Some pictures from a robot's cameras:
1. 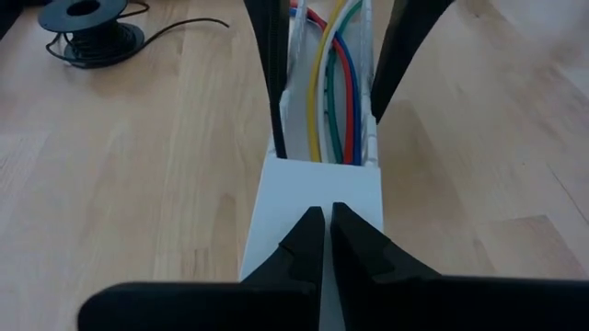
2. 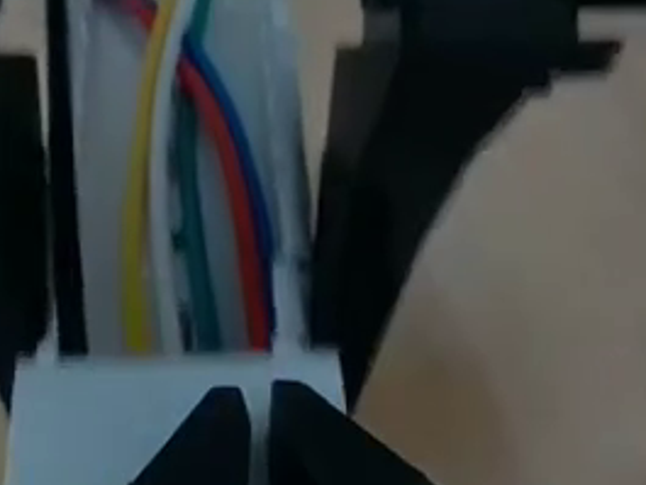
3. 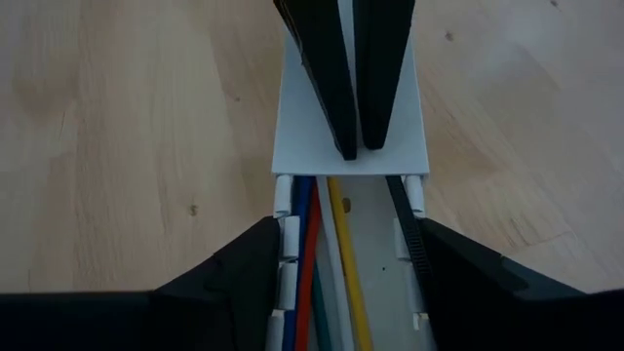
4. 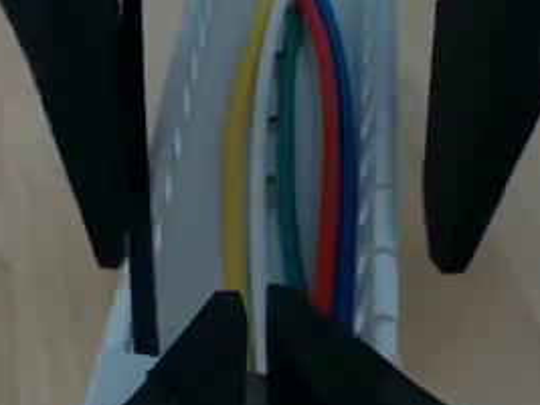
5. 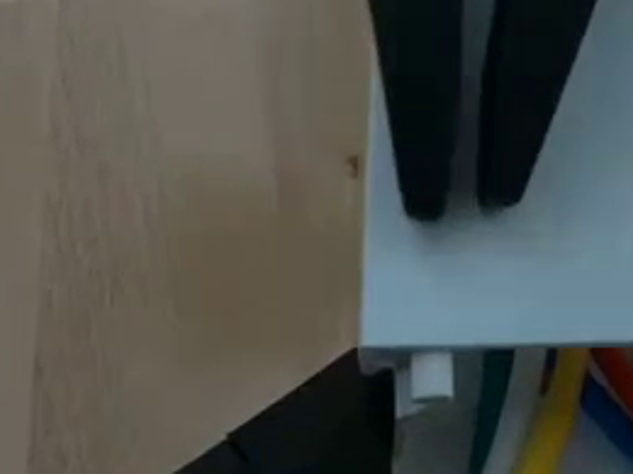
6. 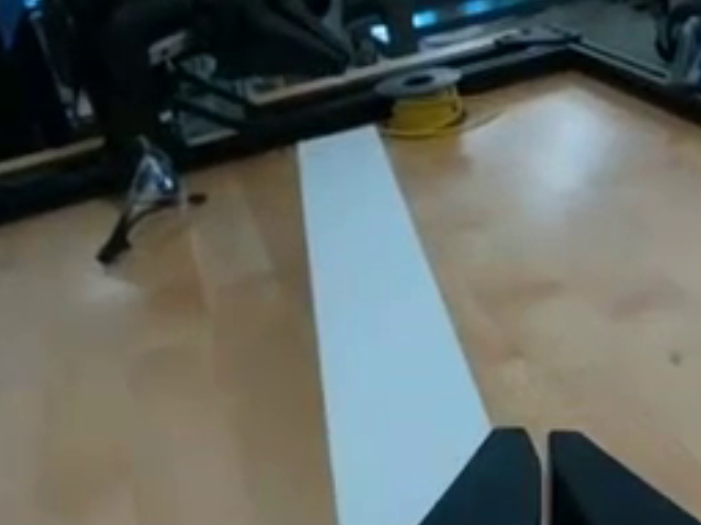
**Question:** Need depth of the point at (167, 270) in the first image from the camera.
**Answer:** 5.8 inches

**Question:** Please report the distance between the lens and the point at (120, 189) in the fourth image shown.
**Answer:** 4.5 inches

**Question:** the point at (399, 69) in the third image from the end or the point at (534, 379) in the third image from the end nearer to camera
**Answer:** the point at (534, 379) in the third image from the end

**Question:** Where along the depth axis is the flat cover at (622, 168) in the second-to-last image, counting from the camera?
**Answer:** 3.8 inches

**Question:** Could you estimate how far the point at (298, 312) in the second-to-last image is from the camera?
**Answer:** 5.8 inches

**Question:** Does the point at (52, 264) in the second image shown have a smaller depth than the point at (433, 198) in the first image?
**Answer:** yes

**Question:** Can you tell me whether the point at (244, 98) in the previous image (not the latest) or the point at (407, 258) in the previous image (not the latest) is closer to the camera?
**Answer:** the point at (407, 258) in the previous image (not the latest)

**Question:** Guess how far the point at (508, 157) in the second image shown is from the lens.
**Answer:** 8.9 inches

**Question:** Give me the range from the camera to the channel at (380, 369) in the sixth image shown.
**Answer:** 12.9 inches

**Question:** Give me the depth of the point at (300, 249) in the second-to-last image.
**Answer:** 6.0 inches

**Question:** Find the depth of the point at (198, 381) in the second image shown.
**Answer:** 4.6 inches

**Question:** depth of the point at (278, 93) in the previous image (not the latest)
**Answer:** 6.9 inches

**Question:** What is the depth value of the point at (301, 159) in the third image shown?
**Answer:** 4.2 inches

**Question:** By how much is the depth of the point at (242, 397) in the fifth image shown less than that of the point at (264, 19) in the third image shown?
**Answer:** 3.2 inches

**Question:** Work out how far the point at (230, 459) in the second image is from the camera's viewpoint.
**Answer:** 3.1 inches

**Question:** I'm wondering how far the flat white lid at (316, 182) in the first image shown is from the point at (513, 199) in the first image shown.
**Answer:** 5.0 inches

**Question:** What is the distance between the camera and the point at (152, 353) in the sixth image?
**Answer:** 19.0 inches

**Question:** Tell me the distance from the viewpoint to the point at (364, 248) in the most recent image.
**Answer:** 16.7 inches

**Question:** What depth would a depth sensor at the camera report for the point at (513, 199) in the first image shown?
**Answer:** 6.6 inches

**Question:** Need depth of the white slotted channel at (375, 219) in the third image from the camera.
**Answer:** 5.6 inches

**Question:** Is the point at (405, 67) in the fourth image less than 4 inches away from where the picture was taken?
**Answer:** no

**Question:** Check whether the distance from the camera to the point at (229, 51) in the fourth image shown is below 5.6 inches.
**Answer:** no

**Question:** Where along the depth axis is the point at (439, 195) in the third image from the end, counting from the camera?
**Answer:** 4.7 inches

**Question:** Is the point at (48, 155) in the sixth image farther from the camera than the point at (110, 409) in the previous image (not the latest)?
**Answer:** yes

